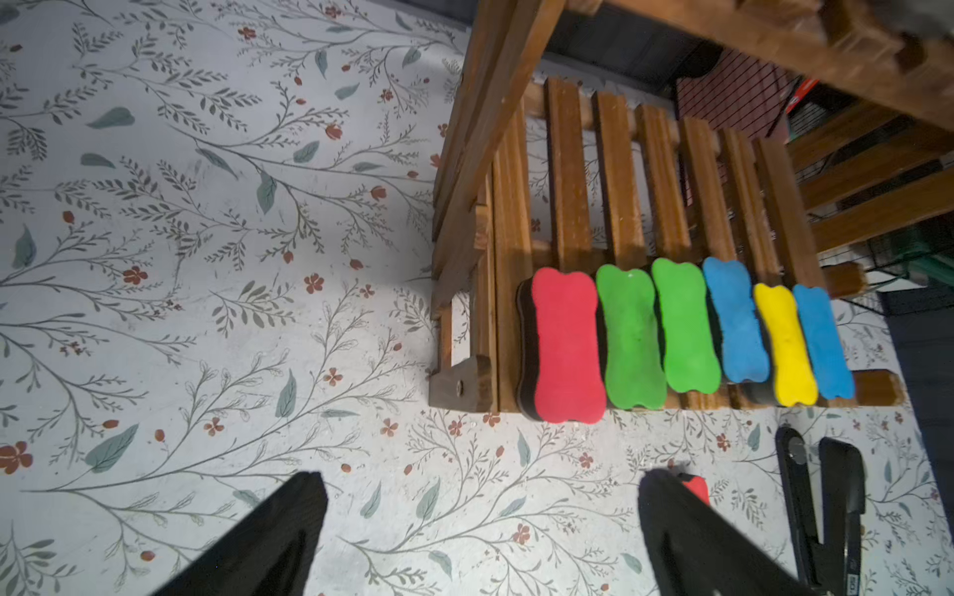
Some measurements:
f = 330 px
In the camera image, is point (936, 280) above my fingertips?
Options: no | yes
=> yes
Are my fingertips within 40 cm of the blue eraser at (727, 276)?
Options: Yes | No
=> Yes
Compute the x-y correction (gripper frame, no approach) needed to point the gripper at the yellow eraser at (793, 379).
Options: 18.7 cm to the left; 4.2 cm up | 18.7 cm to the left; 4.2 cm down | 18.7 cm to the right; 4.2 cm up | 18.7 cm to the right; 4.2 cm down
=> 18.7 cm to the right; 4.2 cm down
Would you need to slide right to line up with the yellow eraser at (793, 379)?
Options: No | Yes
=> Yes
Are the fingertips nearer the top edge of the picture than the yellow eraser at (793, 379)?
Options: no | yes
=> no
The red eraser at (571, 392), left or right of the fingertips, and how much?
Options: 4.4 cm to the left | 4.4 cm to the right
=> 4.4 cm to the right
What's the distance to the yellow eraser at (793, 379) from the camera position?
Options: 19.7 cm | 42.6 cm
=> 19.7 cm
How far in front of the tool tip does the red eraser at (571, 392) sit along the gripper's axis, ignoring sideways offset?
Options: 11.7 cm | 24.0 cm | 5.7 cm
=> 5.7 cm
